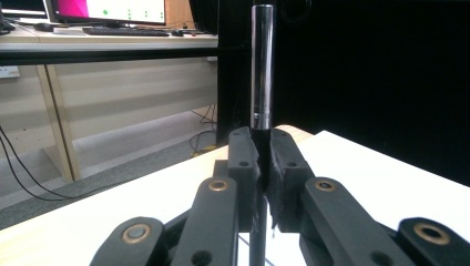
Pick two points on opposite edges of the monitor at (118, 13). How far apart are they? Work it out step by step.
Physical size ≈ 60.3 cm
Endpoints: (51, 13), (164, 13)
Apparent size = 164 − 51 = 113 px
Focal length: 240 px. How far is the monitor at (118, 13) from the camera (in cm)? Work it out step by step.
Distance from the camera = focal length × physical size / apparent size = 240 × 60.3 / 113 = 128.1 cm
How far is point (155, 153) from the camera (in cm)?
162.8
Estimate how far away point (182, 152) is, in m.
1.698
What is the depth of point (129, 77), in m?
1.310
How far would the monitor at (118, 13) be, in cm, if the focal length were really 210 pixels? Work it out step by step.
Distance from the camera = focal length × physical size / apparent size = 210 × 60.3 / 113 = 112.1 cm
